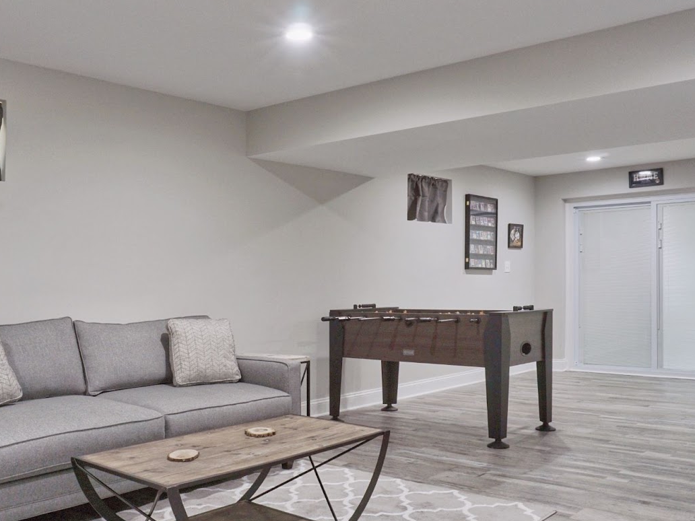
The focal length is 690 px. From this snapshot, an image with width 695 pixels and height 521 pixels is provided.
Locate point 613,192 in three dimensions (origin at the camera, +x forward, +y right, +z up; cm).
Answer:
(859, 311, 79)

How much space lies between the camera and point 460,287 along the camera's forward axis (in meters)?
7.60

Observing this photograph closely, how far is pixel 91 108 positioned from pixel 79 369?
166cm

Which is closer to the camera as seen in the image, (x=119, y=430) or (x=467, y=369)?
(x=119, y=430)

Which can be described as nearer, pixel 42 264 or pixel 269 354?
pixel 42 264

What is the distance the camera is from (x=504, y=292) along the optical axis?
27.7 feet

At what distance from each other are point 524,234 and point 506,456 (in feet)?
16.0

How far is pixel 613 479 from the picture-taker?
3.90 meters

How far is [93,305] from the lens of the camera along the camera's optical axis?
165 inches

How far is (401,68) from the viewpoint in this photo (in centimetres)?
428

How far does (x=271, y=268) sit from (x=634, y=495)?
296cm

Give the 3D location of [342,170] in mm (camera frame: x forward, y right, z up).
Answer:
(6017, -52, 766)

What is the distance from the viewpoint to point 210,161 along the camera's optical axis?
5.00m

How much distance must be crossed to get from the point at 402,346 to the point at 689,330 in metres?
4.52

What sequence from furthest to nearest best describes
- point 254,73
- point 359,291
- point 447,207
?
1. point 447,207
2. point 359,291
3. point 254,73

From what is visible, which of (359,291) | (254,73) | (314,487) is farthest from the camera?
(359,291)

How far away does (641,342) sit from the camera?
842cm

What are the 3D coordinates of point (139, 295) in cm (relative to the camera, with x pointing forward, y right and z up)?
(446, -137, -23)

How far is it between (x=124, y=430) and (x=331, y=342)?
2.59m

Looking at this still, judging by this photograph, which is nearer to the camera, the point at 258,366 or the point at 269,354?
the point at 258,366

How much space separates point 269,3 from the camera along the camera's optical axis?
3.23 metres

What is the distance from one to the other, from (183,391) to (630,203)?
21.5 ft

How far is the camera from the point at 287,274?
5.56 metres
